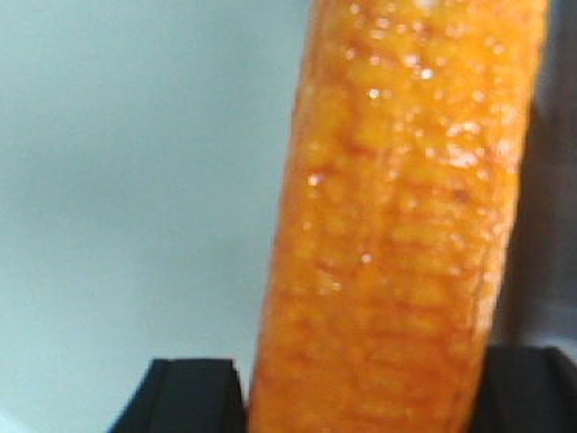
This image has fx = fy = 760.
(1) What distance is point column 242, row 297 from the camera at? (Unit: centimetres) A rough figure will do. Leave out the unit.
Solution: 20
(2) From where the camera is, is point column 10, row 44 the more distant one compared to point column 345, row 172?
Solution: Yes
(3) Camera distance of point column 361, row 84? (Unit: centimetres) A rough figure will do. Leave out the unit.
Solution: 10
(4) Could you tell me how far apart point column 294, row 320 and point column 361, row 84 really are? (Unit: centimetres) A rough figure will do. Leave out the unit.
Solution: 3
(5) 14 centimeters: is point column 294, row 320 farther than that from the camera?
Solution: No
(6) Estimate the camera's range to point column 497, row 203. (Unit: centimetres) A rough figure will do. Leave out the unit.
Solution: 10
(7) What's the distance from my viewpoint to point column 112, row 432? (Unit: centimetres) A rough figure will do. Leave out the unit.
Solution: 10
